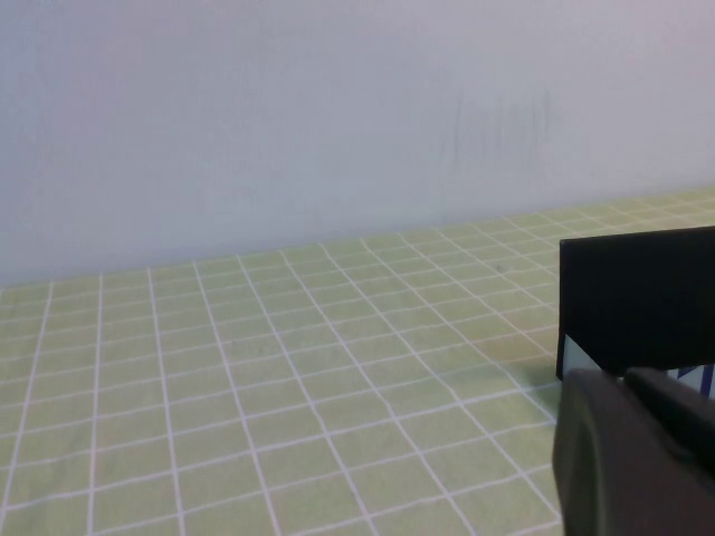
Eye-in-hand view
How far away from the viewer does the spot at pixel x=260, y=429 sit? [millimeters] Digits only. 458
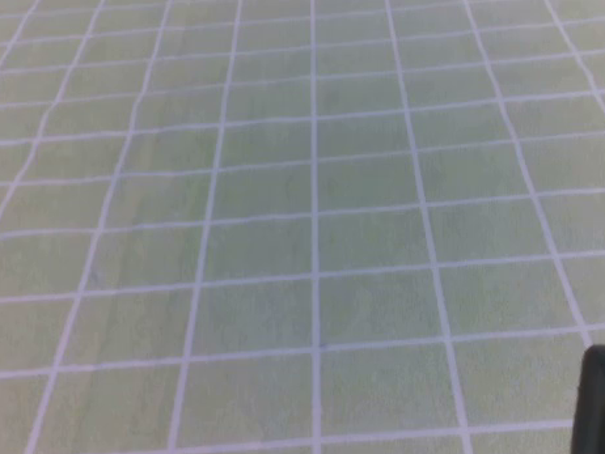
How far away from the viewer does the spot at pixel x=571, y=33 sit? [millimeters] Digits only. 455
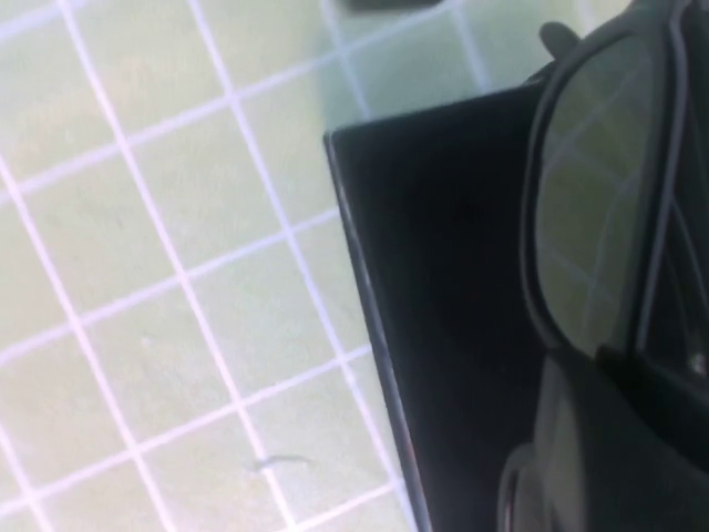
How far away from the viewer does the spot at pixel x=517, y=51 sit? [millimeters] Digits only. 227
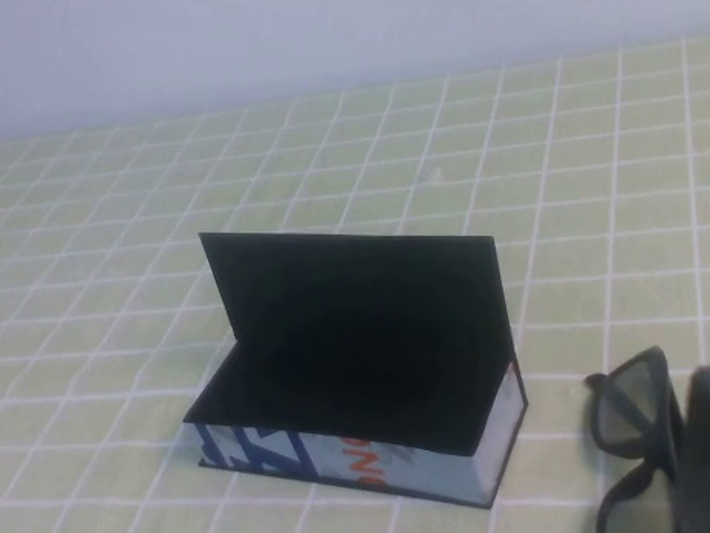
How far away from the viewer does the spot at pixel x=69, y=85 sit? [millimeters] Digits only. 912
